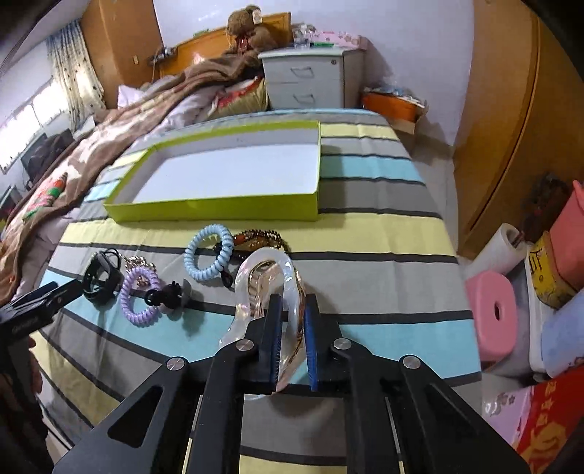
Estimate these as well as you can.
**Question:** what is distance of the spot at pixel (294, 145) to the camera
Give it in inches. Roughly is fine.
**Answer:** Its depth is about 11 in.

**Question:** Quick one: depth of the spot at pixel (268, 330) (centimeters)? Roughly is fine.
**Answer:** 8 cm from the camera.

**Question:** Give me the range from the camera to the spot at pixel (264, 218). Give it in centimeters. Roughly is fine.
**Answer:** 21 cm.

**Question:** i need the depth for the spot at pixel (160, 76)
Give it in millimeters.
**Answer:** The camera is 1434 mm from the spot at pixel (160, 76).

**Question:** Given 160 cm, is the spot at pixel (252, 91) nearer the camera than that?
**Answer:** Yep.

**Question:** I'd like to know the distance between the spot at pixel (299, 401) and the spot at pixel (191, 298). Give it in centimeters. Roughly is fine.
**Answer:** Best guess: 12 cm.

